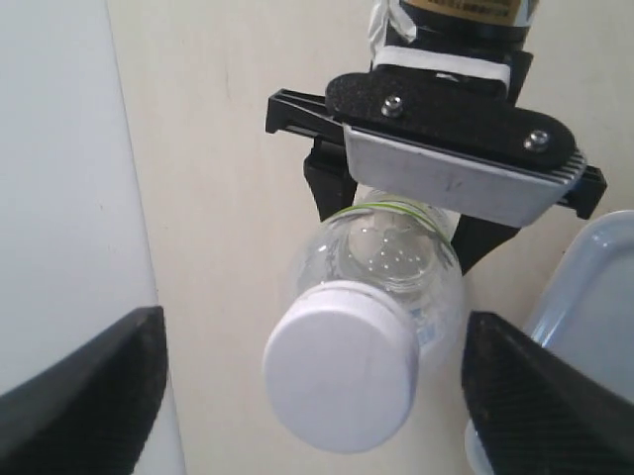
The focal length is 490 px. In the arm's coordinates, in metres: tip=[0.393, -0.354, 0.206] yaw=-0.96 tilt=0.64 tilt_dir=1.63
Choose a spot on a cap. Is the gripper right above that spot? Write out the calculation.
Cap: at (340, 370)
Where the gripper would land: (322, 345)
Error right in the image ≈ 0.004 m
Error up in the image ≈ -0.006 m
Image right, in the arm's axes = (cos(yaw), sin(yaw)) = (cos(-0.96), sin(-0.96)) = (0.574, -0.819)
Image up, in the arm's axes = (-sin(yaw), cos(yaw)) = (0.819, 0.574)
Move = error right × image right + error up × image up = 0.004 × (0.574, -0.819) + (-0.006) × (0.819, 0.574) = (-0.003, -0.007) m
Target = tip + move = (0.393, -0.354) + (-0.003, -0.007) = (0.390, -0.361) m
Distance to move = √((-0.003)² + (-0.007)²) = 0.008 m
Lined up (within 0.02 m)? 0.008 < 0.02, so yes
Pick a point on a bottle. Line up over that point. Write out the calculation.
Bottle: at (374, 314)
Where the gripper would land: (322, 345)
Error right in the image ≈ 0.011 m
Error up in the image ≈ 0.008 m
Image right, in the arm's axes = (cos(yaw), sin(yaw)) = (cos(-0.96), sin(-0.96)) = (0.574, -0.819)
Image up, in the arm's axes = (-sin(yaw), cos(yaw)) = (0.819, 0.574)
Move = error right × image right + error up × image up = 0.011 × (0.574, -0.819) + 0.008 × (0.819, 0.574) = (0.013, -0.004) m
Target = tip + move = (0.393, -0.354) + (0.013, -0.004) = (0.406, -0.358) m
Distance to move = √(0.013² + (-0.004)²) = 0.014 m
Lined up to begin with (within 0.02 m)? 0.014 < 0.02, so yes
